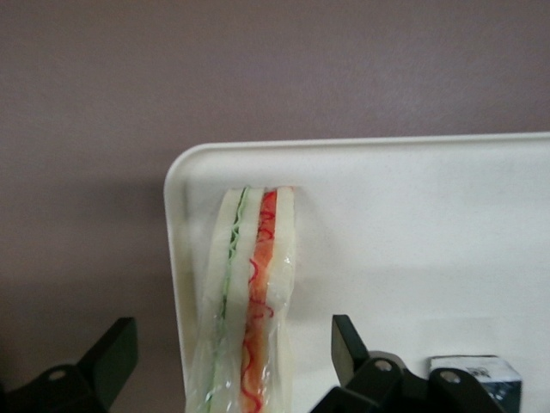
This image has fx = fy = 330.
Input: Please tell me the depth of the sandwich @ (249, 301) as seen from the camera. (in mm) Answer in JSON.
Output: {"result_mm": 180}
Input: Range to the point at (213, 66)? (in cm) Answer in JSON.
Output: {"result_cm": 22.4}
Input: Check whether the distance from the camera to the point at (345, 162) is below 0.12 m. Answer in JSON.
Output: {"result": false}
